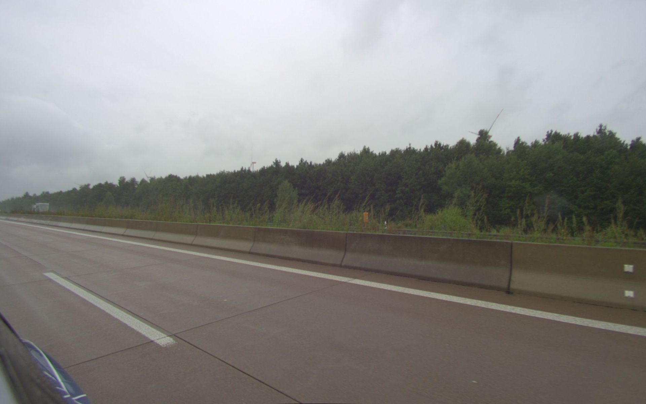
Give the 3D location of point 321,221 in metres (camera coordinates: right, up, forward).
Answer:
(0.10, -0.54, 8.96)

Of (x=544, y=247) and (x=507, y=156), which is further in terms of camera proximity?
(x=507, y=156)

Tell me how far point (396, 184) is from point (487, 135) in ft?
83.3

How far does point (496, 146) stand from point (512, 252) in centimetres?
6917

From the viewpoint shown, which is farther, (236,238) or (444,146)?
(444,146)

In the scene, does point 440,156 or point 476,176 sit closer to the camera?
point 476,176

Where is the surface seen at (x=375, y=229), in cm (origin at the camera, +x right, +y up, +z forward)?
(141, -68, 814)

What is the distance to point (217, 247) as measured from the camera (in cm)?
1126

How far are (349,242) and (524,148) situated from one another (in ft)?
175

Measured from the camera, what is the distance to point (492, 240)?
5.98m

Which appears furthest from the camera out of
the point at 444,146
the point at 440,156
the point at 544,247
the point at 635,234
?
the point at 444,146

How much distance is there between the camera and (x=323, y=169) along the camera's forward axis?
242 feet

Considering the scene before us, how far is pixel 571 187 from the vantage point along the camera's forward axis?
43.9 m

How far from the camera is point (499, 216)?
1819 inches

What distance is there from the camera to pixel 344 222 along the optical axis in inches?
358

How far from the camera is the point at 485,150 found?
6335 centimetres

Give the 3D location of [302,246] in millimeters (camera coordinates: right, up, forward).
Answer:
(-411, -1173, 8938)

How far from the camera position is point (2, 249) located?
12477 mm

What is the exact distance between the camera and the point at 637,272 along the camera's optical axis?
467 centimetres

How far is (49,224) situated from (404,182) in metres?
48.0

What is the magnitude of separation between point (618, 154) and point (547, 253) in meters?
51.9

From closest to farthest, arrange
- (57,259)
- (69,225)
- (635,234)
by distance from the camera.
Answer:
(635,234) < (57,259) < (69,225)

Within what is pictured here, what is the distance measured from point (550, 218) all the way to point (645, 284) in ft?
7.68
